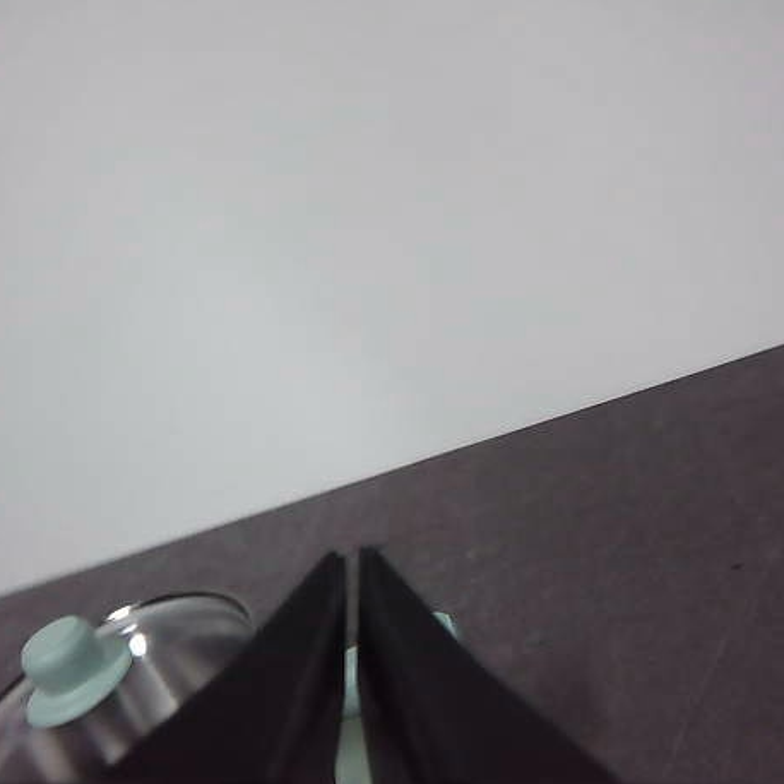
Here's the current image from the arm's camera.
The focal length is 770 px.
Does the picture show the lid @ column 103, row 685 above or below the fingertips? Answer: Below.
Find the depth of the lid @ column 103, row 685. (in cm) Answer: About 33.4 cm.
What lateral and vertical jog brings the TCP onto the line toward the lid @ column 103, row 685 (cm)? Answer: Left 10.6 cm / down 16.7 cm.
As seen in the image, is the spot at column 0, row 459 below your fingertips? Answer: No.
